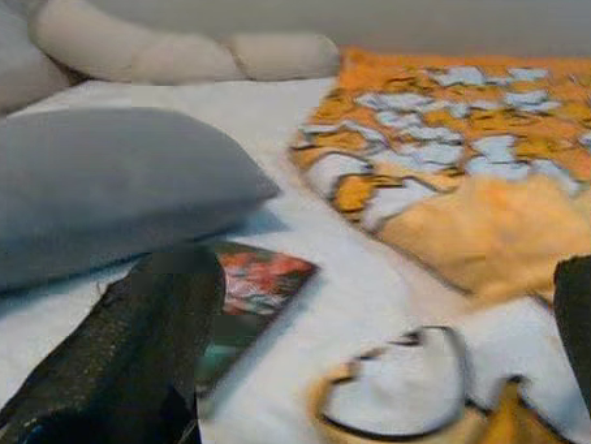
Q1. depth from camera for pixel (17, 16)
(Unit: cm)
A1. Its depth is about 128.0 cm.

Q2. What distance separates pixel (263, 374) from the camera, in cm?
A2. Depth: 41.8 cm.

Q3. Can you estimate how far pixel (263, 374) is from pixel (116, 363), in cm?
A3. roughly 36.8 cm

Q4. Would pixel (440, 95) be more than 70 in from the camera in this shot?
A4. Nope

